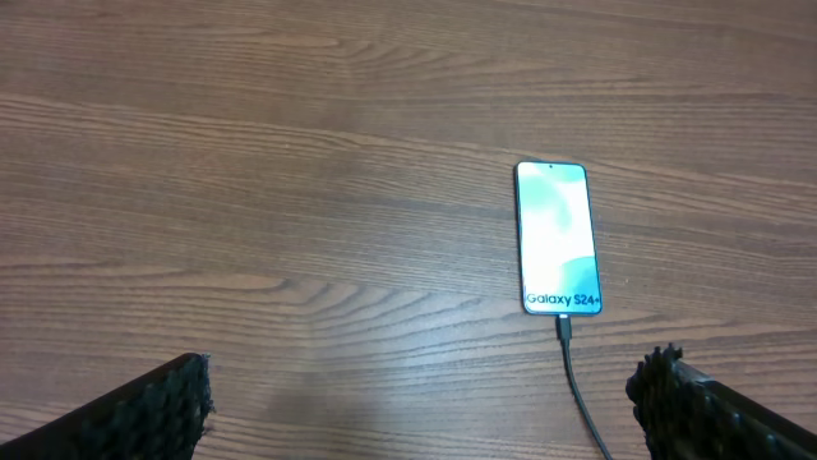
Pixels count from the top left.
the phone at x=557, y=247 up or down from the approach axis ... down
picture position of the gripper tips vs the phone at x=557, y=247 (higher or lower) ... lower
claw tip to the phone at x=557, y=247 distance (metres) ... 0.34
